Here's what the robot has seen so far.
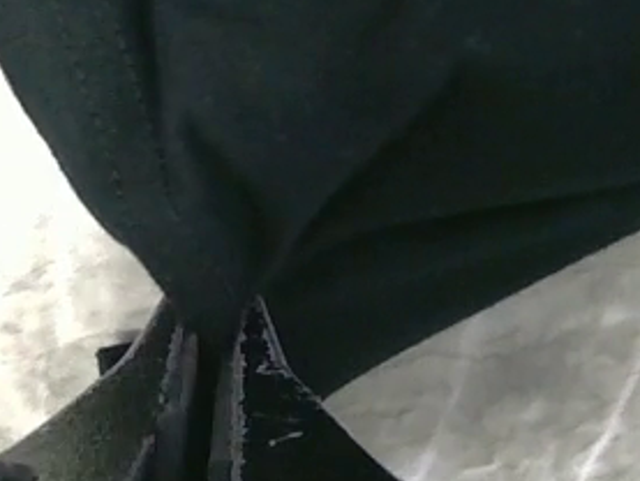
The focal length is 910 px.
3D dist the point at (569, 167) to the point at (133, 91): 6.9cm
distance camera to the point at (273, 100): 13.8cm
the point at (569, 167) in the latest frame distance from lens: 14.3cm
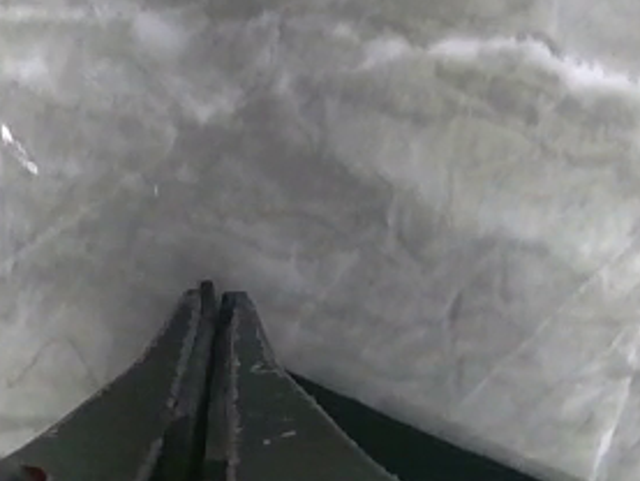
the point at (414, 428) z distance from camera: 17.2cm
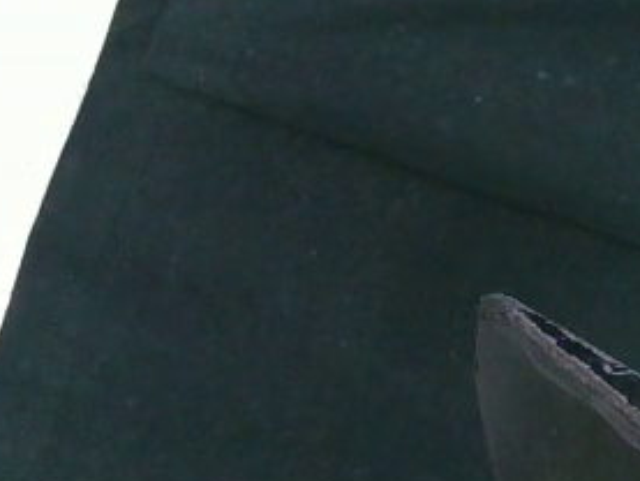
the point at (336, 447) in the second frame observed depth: 8.5cm
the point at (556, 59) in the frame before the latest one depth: 15.1cm
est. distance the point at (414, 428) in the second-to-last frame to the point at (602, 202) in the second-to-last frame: 5.3cm
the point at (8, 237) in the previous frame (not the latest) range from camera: 14.0cm
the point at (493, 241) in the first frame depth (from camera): 14.9cm
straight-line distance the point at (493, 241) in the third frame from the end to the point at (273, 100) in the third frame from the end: 4.3cm
